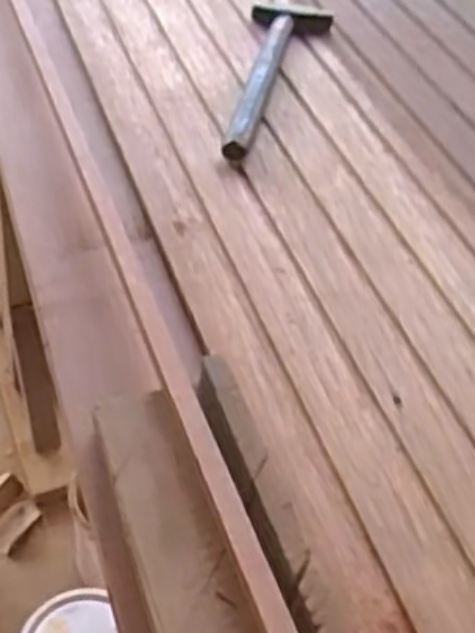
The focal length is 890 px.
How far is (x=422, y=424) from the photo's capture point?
613mm

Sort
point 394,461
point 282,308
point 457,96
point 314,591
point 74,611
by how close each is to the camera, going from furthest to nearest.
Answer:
point 74,611
point 457,96
point 282,308
point 394,461
point 314,591

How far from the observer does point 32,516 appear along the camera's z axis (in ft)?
4.91

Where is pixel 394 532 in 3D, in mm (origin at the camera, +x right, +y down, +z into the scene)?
(96, 132, 553)

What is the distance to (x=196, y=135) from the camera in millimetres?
826

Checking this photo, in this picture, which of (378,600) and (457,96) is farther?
(457,96)

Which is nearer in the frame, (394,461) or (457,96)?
(394,461)

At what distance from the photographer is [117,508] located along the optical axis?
515 millimetres

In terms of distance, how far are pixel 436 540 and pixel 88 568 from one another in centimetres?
97.2

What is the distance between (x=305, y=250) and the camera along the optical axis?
0.73 m

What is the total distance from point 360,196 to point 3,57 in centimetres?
38.9

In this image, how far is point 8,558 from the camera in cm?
144.6

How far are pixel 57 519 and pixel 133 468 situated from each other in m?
1.01

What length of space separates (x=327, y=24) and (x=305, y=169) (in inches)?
9.70

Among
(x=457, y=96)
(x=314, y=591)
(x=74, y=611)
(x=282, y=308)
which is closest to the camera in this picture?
(x=314, y=591)

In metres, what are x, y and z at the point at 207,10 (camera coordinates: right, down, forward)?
(-0.036, -0.356, 1.021)

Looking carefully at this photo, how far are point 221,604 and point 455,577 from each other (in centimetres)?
14.7

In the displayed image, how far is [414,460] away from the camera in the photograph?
0.59 metres

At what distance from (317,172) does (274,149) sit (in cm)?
4.8

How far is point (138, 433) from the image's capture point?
552 millimetres

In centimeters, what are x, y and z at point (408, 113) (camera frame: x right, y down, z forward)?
(16.9, -20.2, 88.3)

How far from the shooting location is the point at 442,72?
933 millimetres

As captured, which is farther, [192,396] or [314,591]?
[192,396]
